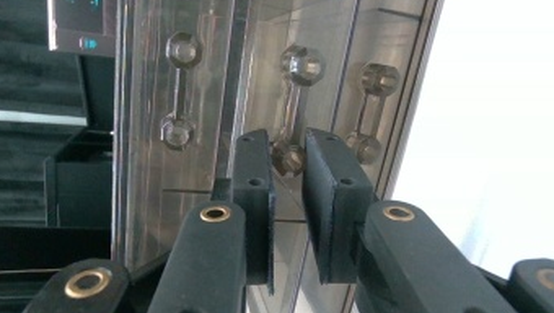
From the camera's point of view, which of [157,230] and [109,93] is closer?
[157,230]

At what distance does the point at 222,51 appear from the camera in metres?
0.116

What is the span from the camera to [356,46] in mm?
119

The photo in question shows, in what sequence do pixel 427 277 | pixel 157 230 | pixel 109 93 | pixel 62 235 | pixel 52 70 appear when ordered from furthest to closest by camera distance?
pixel 52 70, pixel 109 93, pixel 62 235, pixel 157 230, pixel 427 277

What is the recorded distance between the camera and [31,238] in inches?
38.15

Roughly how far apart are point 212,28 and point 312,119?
43 mm

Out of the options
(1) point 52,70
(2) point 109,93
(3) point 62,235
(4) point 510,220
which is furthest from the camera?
(1) point 52,70

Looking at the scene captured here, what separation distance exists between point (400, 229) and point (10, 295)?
1.248m

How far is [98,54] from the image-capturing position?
4.488 ft

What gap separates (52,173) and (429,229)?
1.315 metres

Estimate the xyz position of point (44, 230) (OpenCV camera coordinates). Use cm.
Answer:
(-66.9, 21.3, 97.4)

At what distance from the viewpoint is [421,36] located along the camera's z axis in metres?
0.134

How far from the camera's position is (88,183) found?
117.0cm

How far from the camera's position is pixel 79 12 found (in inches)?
52.56

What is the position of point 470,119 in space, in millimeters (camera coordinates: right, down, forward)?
(61, -12, 115)

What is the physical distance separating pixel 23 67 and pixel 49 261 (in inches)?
40.99

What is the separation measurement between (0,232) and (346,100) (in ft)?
3.886

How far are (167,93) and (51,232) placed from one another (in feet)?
3.563

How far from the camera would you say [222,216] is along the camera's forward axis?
0.077 metres

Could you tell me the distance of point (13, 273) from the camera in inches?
38.30

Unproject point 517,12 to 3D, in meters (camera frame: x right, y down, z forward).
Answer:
(0.067, -0.040, 0.103)

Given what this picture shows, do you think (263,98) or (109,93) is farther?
(109,93)

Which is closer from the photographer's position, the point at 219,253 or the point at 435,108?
the point at 219,253
